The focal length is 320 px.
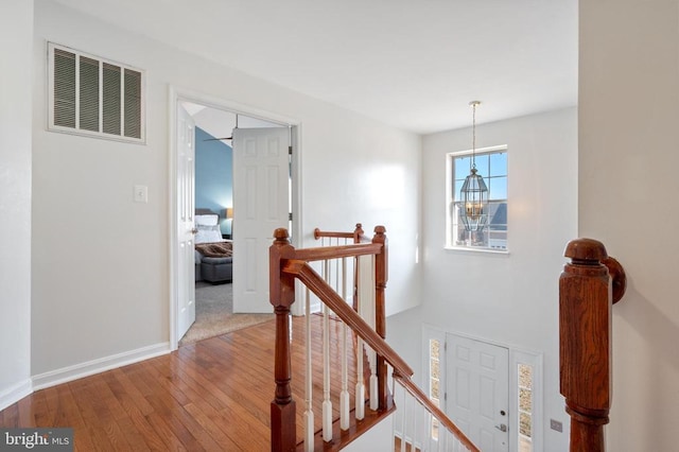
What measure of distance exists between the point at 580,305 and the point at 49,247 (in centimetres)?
267

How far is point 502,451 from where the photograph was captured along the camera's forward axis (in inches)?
174

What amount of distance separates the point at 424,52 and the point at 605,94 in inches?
73.8

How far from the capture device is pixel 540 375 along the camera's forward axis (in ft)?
13.5

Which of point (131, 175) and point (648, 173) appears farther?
point (131, 175)

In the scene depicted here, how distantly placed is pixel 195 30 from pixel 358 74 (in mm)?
1419

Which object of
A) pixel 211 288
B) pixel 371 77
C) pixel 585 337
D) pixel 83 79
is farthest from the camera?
pixel 211 288

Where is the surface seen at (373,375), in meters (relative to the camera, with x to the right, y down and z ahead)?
(0.20, 0.85, 1.81)

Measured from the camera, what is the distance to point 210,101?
2709mm

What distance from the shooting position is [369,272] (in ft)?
6.21

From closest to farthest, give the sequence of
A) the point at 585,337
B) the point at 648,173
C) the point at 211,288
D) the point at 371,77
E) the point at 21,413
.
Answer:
the point at 585,337 → the point at 648,173 → the point at 21,413 → the point at 371,77 → the point at 211,288

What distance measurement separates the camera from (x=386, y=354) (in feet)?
5.46

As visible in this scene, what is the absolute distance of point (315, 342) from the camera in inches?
109

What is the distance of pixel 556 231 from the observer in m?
4.00

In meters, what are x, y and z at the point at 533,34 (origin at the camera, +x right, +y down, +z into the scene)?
(1.42, -1.41, 2.35)

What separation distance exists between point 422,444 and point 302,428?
85 centimetres

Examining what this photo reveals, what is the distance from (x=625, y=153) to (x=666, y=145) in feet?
0.37

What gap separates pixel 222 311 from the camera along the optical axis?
3.70 meters

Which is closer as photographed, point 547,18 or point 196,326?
point 547,18

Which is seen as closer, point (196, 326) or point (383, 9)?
point (383, 9)

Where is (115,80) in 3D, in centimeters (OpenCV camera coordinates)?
(-158, -103, 225)

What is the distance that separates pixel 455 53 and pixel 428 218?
299cm

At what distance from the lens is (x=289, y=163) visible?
11.5 feet
